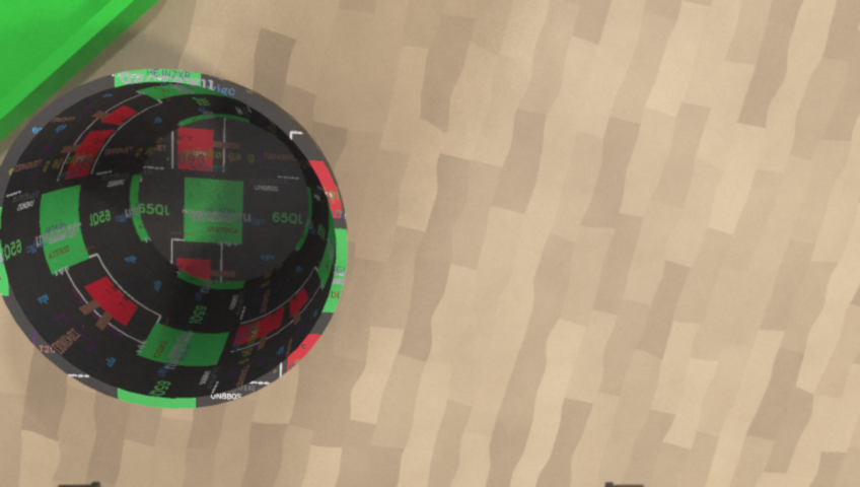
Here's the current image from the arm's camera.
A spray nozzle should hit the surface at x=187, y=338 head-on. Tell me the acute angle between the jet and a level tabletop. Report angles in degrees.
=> 9
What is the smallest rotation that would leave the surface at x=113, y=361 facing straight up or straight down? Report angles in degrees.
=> 87
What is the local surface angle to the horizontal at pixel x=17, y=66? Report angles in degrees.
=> 0
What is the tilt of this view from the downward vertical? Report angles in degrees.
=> 14
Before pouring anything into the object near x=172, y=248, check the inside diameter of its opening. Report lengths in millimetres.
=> 105
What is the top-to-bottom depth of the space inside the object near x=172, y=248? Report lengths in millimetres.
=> 90
